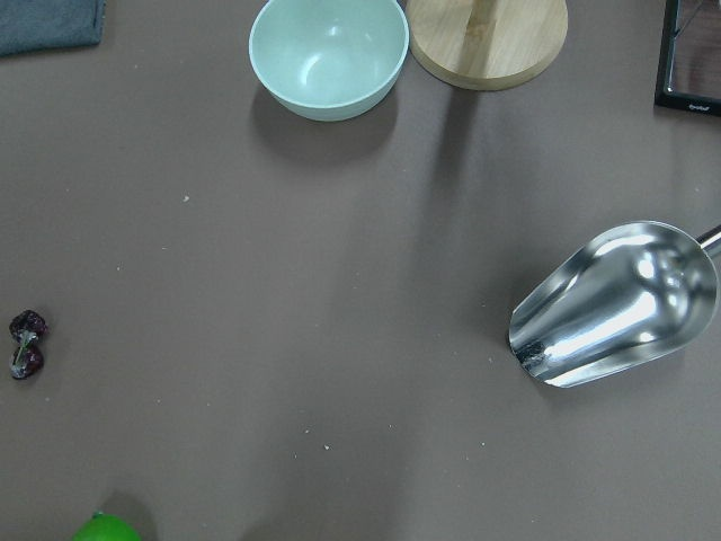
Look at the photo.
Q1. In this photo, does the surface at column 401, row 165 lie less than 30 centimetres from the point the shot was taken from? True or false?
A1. False

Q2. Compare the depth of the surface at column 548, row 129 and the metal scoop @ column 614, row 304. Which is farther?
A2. The surface at column 548, row 129

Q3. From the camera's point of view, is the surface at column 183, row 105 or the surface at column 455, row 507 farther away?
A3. The surface at column 183, row 105

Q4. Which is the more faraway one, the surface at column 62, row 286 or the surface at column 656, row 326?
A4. The surface at column 62, row 286

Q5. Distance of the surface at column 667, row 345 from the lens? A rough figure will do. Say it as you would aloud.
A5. Thirty-eight centimetres

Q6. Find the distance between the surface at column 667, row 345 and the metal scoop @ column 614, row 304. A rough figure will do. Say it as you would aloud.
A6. Five centimetres

